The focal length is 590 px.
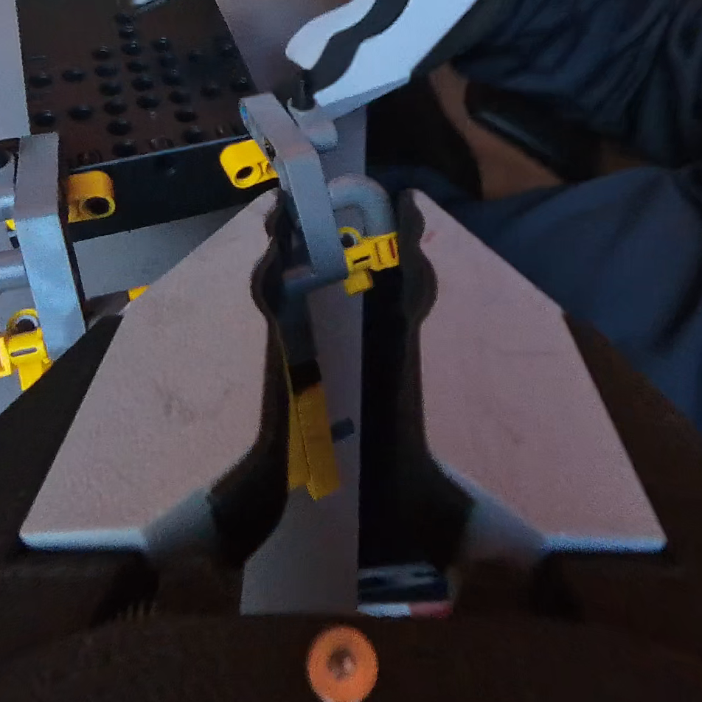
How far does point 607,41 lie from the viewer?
0.326 metres

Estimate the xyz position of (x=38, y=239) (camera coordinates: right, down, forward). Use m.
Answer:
(-0.060, -0.023, 0.111)

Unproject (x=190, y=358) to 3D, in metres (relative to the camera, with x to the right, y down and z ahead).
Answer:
(-0.023, 0.000, 0.087)

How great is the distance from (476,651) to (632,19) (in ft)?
1.253

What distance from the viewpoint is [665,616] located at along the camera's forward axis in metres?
0.062

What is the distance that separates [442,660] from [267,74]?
255 mm

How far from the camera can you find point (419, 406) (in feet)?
0.265

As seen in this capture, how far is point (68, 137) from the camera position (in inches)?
5.13

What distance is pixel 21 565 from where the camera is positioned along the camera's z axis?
65 mm

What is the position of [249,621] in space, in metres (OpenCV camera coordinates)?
(-0.009, 0.023, 0.058)

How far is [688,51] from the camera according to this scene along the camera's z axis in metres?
0.328

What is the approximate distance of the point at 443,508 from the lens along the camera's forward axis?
0.075 m

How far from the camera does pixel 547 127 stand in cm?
41.3

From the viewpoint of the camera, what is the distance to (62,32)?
0.487 ft
